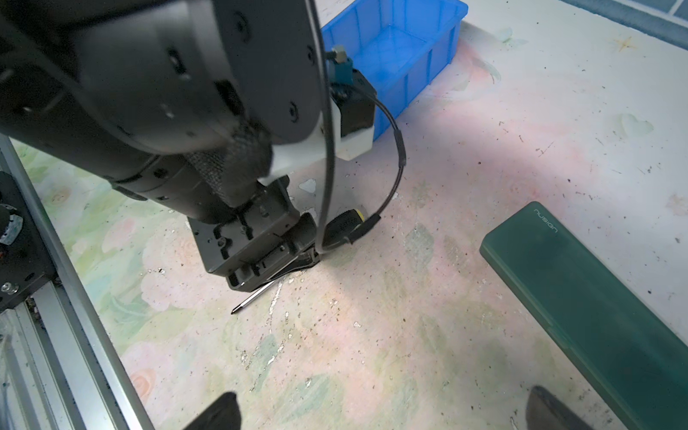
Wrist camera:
### Give me the depth of point (x=622, y=401). Give it in centimetres. Return JSON.
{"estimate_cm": 18.9}

### Which of point (x=425, y=241) and point (x=643, y=66) is at the front, depth-wise? Return JSON.
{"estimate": "point (x=425, y=241)"}

### Of point (x=84, y=405) and point (x=105, y=160), which sits deeper in the scene? Return JSON.
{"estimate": "point (x=84, y=405)"}

### distance from camera to point (x=646, y=88), in centimetres? Return JSON.
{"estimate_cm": 33.1}

### Report the depth value at point (x=161, y=297). Give it in centimetres. Return JSON.
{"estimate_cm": 32.4}

